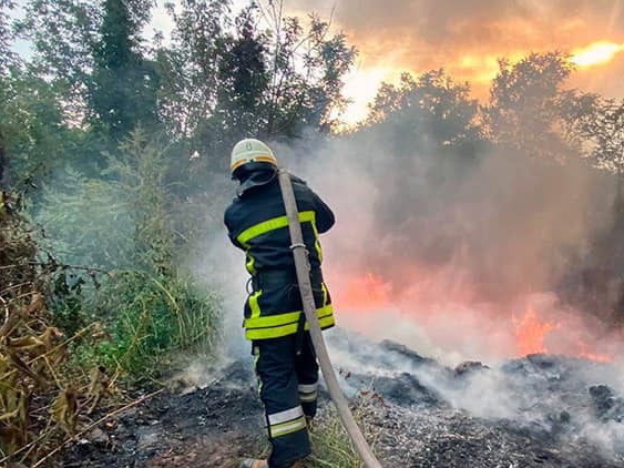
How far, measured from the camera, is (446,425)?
4.21 m

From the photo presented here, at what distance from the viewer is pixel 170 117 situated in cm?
986

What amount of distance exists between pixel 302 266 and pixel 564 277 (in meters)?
11.5

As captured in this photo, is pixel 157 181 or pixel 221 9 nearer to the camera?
pixel 157 181

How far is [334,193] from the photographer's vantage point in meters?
11.3

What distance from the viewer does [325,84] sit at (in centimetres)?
1006

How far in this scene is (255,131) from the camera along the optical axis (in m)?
9.47

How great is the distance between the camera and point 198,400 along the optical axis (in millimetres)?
4900

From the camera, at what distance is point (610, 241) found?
39.2 ft

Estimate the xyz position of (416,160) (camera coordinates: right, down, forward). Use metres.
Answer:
(3.26, -2.20, 13.89)

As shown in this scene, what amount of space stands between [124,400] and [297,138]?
6.19 meters

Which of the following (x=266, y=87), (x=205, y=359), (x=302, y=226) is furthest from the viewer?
(x=266, y=87)

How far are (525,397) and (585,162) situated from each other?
33.7 feet

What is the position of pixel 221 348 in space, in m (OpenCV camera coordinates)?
(-1.00, 1.40, 6.09)

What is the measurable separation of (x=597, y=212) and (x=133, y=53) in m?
12.1

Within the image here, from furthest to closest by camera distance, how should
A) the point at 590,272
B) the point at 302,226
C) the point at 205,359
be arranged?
1. the point at 590,272
2. the point at 205,359
3. the point at 302,226

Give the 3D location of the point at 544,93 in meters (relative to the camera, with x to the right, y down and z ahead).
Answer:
(7.68, -4.59, 14.33)

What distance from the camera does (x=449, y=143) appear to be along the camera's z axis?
1444 cm

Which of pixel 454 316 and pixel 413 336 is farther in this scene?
pixel 454 316

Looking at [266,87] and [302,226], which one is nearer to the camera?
[302,226]

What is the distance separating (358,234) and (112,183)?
5.87 m

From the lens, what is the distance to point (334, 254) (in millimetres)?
11742

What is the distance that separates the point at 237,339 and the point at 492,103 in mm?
12693
